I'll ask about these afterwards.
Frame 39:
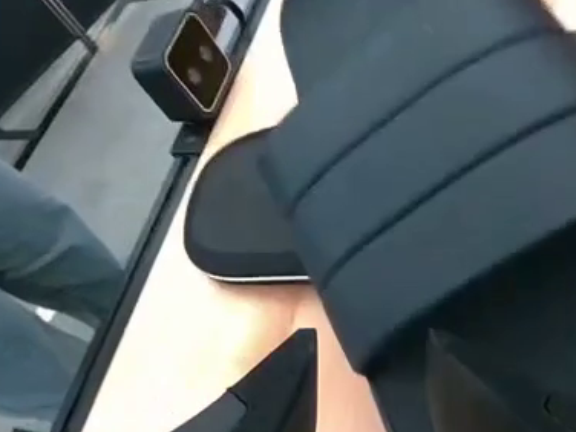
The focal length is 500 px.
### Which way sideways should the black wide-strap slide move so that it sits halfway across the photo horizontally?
Left.

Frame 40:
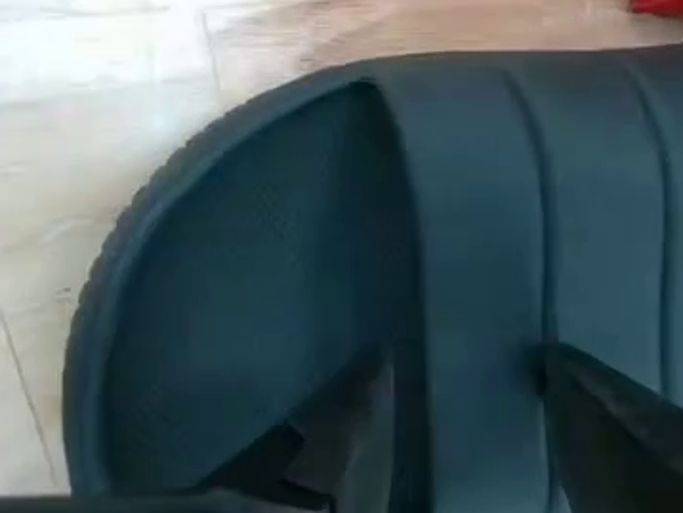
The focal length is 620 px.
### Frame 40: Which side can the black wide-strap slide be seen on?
Right.

